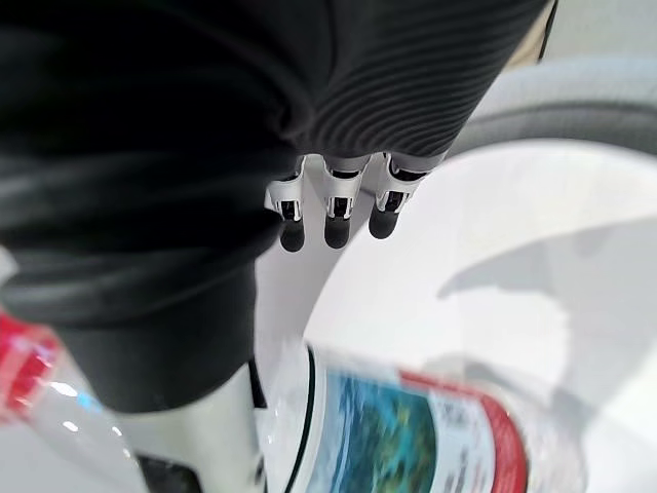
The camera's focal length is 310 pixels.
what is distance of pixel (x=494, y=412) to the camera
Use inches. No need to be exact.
6in.
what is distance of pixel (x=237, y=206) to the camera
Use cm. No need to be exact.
5cm.
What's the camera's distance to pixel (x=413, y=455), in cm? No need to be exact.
11cm.
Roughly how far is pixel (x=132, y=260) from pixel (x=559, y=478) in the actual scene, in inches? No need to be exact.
7in.
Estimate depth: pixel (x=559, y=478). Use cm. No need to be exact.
13cm.
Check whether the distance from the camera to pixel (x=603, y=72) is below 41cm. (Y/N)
Y.
